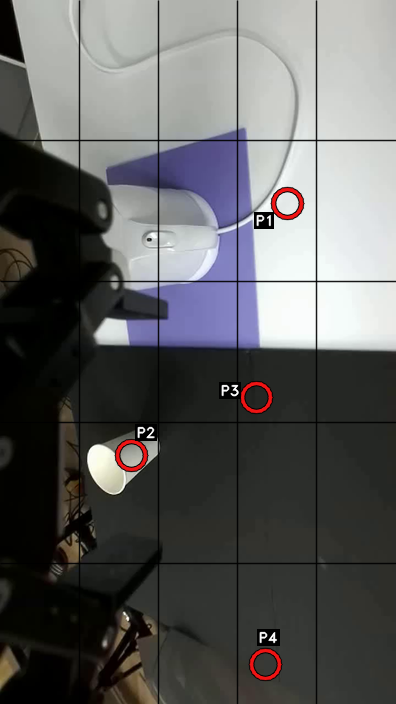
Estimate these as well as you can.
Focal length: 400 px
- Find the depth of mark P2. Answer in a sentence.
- Mark P2 sits about 67.3 centimetres away.
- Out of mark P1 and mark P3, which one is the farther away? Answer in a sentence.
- The farther one is mark P3.
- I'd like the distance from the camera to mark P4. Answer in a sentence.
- I'd say 74.2 centimetres.
